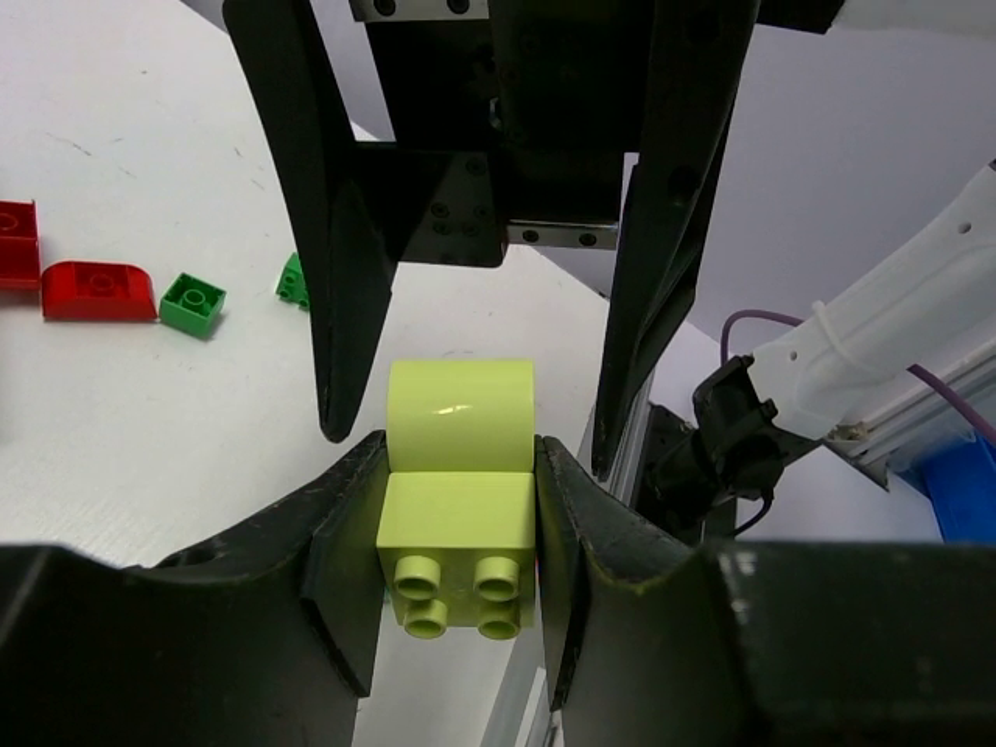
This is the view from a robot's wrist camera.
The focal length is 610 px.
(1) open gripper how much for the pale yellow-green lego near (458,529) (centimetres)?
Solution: approximately 3 cm
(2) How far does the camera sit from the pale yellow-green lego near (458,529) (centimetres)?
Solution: approximately 12 cm
